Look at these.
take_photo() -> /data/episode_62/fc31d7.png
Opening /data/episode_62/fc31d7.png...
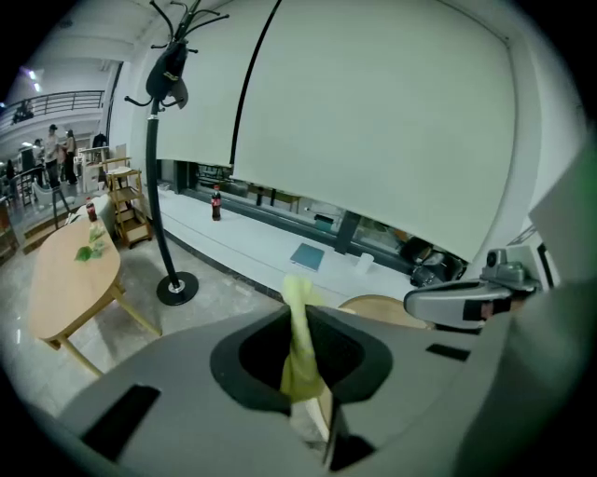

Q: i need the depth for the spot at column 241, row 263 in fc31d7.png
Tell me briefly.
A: Depth: 86.9cm.
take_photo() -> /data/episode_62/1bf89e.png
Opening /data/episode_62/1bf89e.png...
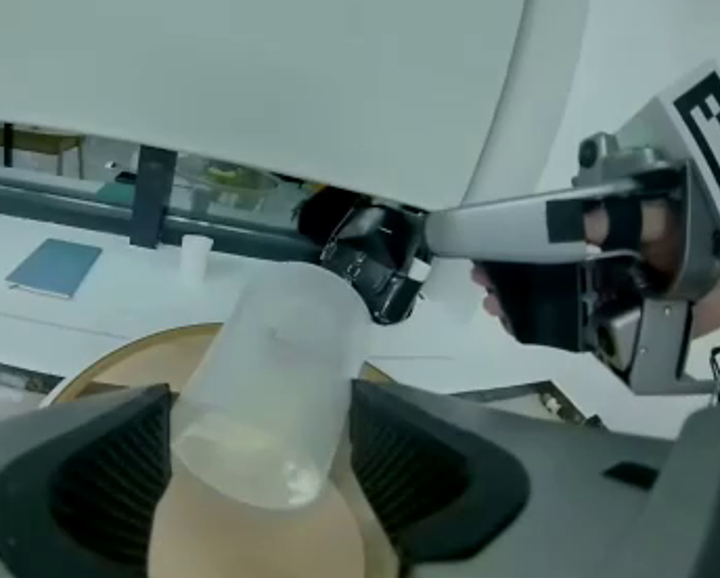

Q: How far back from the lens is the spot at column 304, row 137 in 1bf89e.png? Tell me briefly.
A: Looks like 67.7cm.
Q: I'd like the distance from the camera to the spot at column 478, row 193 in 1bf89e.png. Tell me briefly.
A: About 98.8cm from the camera.
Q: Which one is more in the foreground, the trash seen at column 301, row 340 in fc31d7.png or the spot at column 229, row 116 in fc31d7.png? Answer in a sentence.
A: The trash seen at column 301, row 340 in fc31d7.png is the nearer one.
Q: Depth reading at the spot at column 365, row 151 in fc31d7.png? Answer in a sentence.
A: I'd estimate 58.3cm.
